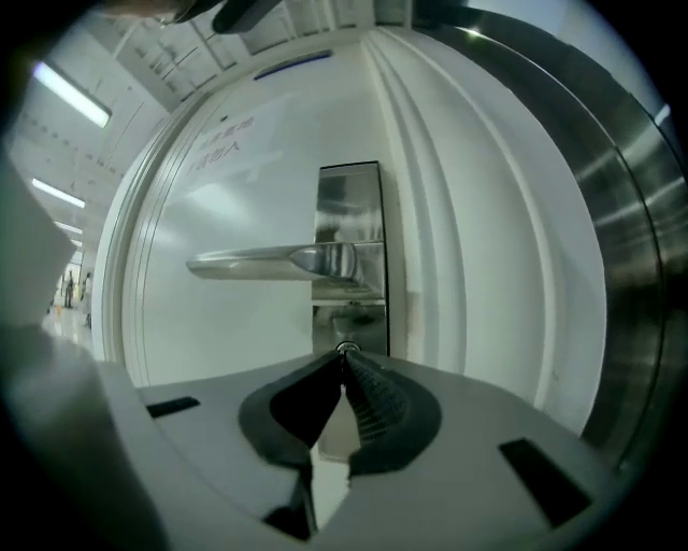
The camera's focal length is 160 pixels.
The distance between the lens and point 277,143 is 20.2 centimeters.
Comparing the lock @ 350,321 with the door handle @ 269,259, the object at greater depth is the lock.
Point 274,175 has a depth from the camera of 18.8 centimeters.
The z-distance from the camera to point 425,274 is 10.9 centimeters.
Of the pair point 300,258 and point 454,149, the one farther out is point 454,149.
In this image, the depth of point 467,217 is roughly 10.0 centimeters.
The direct distance between the door handle @ 269,259 and the lock @ 350,321 works out to 7.9 centimeters.
The estimated depth of point 198,331 from the camera is 17.1 centimeters.
